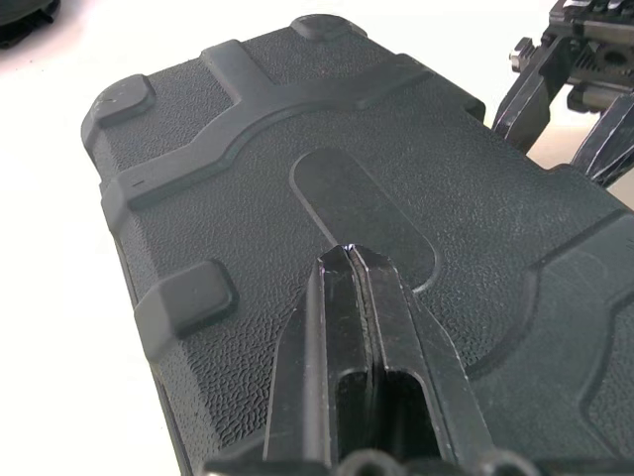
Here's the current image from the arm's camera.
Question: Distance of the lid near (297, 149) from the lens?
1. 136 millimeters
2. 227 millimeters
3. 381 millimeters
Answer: 1.

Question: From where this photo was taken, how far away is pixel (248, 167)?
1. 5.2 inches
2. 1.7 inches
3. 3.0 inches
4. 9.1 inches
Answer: 1.

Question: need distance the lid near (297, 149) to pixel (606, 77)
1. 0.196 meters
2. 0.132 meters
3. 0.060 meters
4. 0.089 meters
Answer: 2.

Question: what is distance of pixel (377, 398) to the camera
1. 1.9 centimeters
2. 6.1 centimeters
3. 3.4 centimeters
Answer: 2.

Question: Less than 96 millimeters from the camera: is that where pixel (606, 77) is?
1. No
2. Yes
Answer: 1.

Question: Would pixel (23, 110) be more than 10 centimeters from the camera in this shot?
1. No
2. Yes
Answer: 2.

